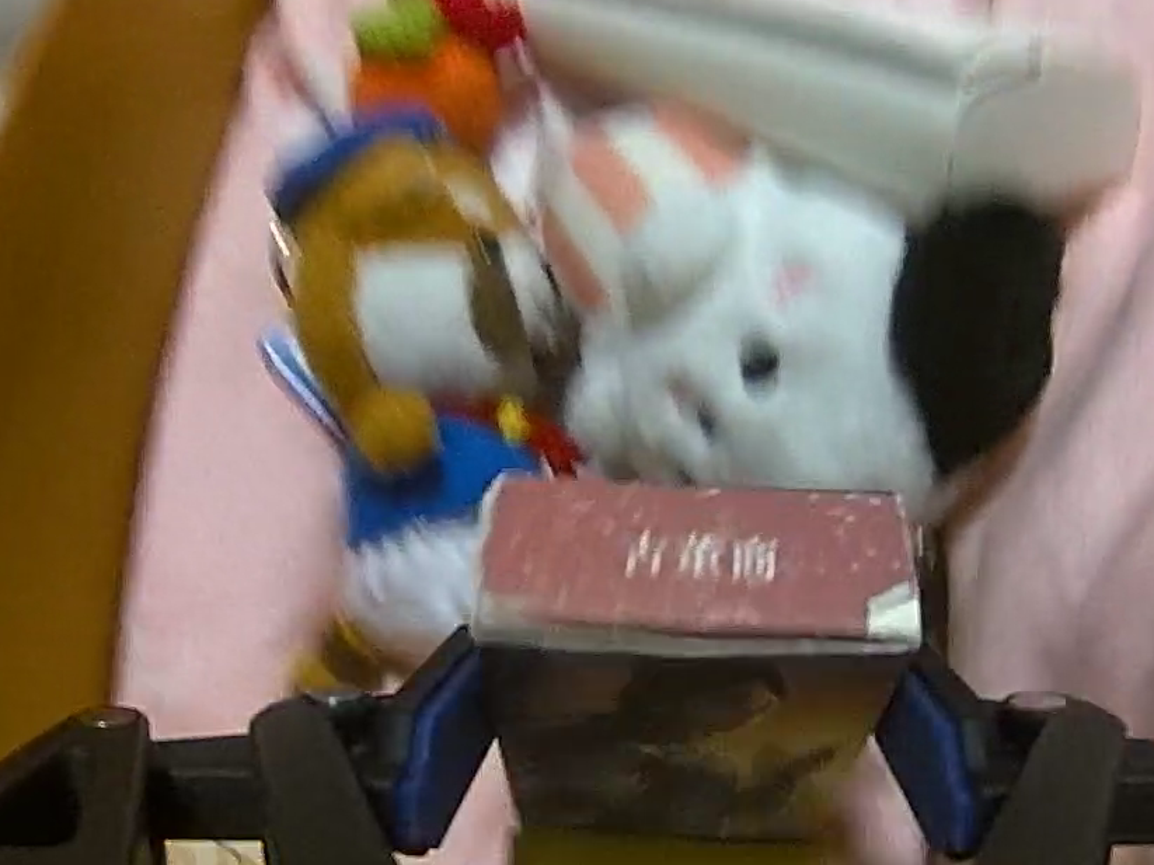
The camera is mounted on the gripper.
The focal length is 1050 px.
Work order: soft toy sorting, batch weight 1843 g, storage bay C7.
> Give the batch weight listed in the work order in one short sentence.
The batch weight is 1843 g.
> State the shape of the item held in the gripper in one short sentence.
It is a rectangular block.
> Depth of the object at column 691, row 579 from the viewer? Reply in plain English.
Depth: 0.108m.
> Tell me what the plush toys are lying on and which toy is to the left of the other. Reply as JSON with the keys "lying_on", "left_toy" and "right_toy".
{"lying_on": "pink fabric", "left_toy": "brown plush toy", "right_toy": "white plush toy"}
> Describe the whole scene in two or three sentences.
A black gripper with blue pads holds a worn, box-shaped item with a reddish top and white characters on it. Behind it, a brown plush toy in blue clothes and a white plush toy with a black ear lie on pink fabric. A brown strip runs down the left side, and the picture is blurred.
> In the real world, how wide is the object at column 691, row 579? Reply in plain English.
Just about 0.044m.
